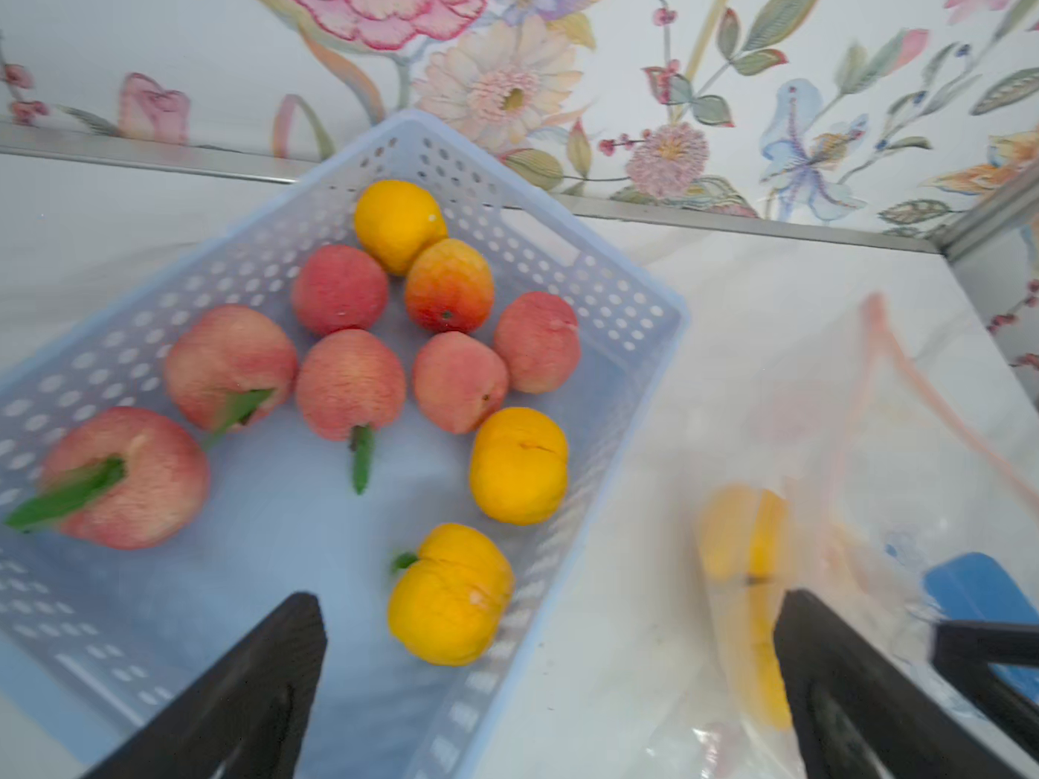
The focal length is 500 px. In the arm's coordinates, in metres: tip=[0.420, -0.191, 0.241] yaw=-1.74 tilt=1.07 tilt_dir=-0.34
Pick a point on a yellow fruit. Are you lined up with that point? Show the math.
Yellow fruit: at (452, 590)
Where the gripper would land if lowered straight down: (444, 658)
Gap right in the image: about 0.000 m
Gap up in the image: about 0.026 m
Image right, in the arm's axes = (cos(yaw), sin(yaw)) = (cos(-1.74), sin(-1.74)) = (-0.168, -0.986)
Image up, in the arm's axes = (-sin(yaw), cos(yaw)) = (0.986, -0.168)
Move = gap right * image right + gap up * image up = 0.000 * (-0.168, -0.986) + 0.026 * (0.986, -0.168) = (0.026, -0.004) m
New position = tip + move = (0.420, -0.191) + (0.026, -0.004) = (0.446, -0.195) m
Distance to move = sqrt(0.026^2 + (-0.004)^2) = 0.026 m
Lined up (within 0.02 m)? 0.026 >= 0.02, so no
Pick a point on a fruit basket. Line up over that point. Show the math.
Fruit basket: at (91, 627)
Where the gripper would land if lowered straight down: (444, 658)
Gap right in the image: about -0.160 m
Gap up in the image: about 0.011 m
Image right, in the arm's axes = (cos(yaw), sin(yaw)) = (cos(-1.74), sin(-1.74)) = (-0.168, -0.986)
Image up, in the arm's axes = (-sin(yaw), cos(yaw)) = (0.986, -0.168)
Move = gap right * image right + gap up * image up = -0.160 * (-0.168, -0.986) + 0.011 * (0.986, -0.168) = (0.038, 0.156) m
New position = tip + move = (0.420, -0.191) + (0.038, 0.156) = (0.458, -0.035) m
Distance to move = sqrt(0.038^2 + 0.156^2) = 0.161 m
Already lined up (within 0.02 m)? 0.161 >= 0.02, so no
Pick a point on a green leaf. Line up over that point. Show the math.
Green leaf: at (95, 478)
Where the gripper would land if lowered straight down: (444, 658)
Gap right in the image: about -0.163 m
Gap up in the image: about 0.063 m
Image right, in the arm's axes = (cos(yaw), sin(yaw)) = (cos(-1.74), sin(-1.74)) = (-0.168, -0.986)
Image up, in the arm's axes = (-sin(yaw), cos(yaw)) = (0.986, -0.168)
Move = gap right * image right + gap up * image up = -0.163 * (-0.168, -0.986) + 0.063 * (0.986, -0.168) = (0.090, 0.150) m
New position = tip + move = (0.420, -0.191) + (0.090, 0.150) = (0.510, -0.041) m
Distance to move = sqrt(0.090^2 + 0.150^2) = 0.175 m
Already lined up (within 0.02 m)? 0.175 >= 0.02, so no
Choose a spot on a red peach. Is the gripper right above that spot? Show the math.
Red peach: at (338, 289)
Where the gripper would land if lowered straight down: (444, 658)
Gap right in the image: about -0.086 m
Gap up in the image: about 0.184 m
Image right, in the arm's axes = (cos(yaw), sin(yaw)) = (cos(-1.74), sin(-1.74)) = (-0.168, -0.986)
Image up, in the arm's axes = (-sin(yaw), cos(yaw)) = (0.986, -0.168)
Move = gap right * image right + gap up * image up = -0.086 * (-0.168, -0.986) + 0.184 * (0.986, -0.168) = (0.196, 0.054) m
New position = tip + move = (0.420, -0.191) + (0.196, 0.054) = (0.616, -0.137) m
Distance to move = sqrt(0.196^2 + 0.054^2) = 0.203 m
Lined up (within 0.02 m)? 0.203 >= 0.02, so no
